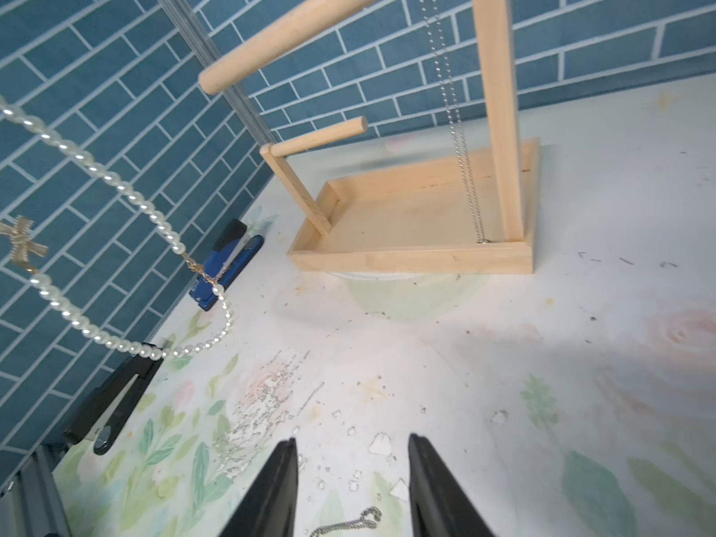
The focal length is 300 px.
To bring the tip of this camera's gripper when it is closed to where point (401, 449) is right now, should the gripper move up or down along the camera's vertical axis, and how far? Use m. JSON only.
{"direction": "down", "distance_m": 0.089}

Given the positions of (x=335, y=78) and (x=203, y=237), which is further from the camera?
(x=203, y=237)

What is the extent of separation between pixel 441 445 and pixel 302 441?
5.33 inches

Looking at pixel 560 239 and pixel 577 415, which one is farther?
pixel 560 239

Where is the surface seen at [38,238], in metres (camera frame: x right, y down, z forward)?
(-0.523, -0.045, 0.469)

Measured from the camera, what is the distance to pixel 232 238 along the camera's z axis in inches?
20.43

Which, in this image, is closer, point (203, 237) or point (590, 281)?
point (590, 281)

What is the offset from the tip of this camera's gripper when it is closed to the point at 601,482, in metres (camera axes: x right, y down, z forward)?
(0.158, 0.074, 0.102)

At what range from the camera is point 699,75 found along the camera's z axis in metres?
0.378

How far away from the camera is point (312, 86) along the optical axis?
62.3 cm

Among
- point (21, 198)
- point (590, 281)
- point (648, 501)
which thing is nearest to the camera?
point (648, 501)

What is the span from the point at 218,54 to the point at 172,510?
76.7 centimetres

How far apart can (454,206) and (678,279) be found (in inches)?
8.36

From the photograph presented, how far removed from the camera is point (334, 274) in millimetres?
421

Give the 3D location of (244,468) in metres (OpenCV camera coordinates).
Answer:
(-0.119, 0.194, 0.301)

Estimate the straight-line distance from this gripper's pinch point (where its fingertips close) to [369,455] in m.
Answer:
0.194

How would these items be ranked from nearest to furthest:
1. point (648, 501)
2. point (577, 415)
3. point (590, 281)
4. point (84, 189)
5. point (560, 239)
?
point (648, 501) < point (577, 415) < point (590, 281) < point (560, 239) < point (84, 189)

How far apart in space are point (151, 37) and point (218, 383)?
622 millimetres

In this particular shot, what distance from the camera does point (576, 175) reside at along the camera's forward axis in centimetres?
34.8

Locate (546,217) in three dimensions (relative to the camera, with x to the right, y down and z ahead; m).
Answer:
(0.199, -0.049, 0.331)

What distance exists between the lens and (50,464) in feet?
1.466

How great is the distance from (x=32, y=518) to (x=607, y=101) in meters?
0.891

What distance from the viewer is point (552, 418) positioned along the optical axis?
0.225 m

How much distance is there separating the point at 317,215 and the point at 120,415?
407 millimetres

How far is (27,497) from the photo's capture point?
1.316ft

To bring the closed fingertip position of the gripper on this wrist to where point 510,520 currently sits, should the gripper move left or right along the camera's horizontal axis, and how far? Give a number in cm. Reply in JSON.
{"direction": "right", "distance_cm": 10.5}

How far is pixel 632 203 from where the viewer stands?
0.990 ft
